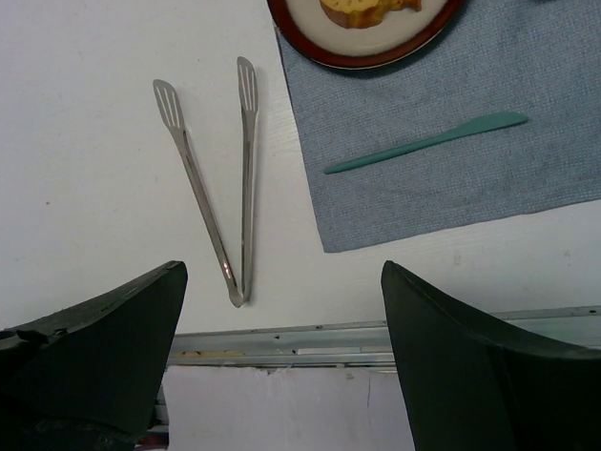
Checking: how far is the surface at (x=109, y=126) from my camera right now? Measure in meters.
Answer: 0.484 m
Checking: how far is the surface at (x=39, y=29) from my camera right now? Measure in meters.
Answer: 0.502 m
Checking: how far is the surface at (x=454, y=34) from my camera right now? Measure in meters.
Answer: 0.337 m
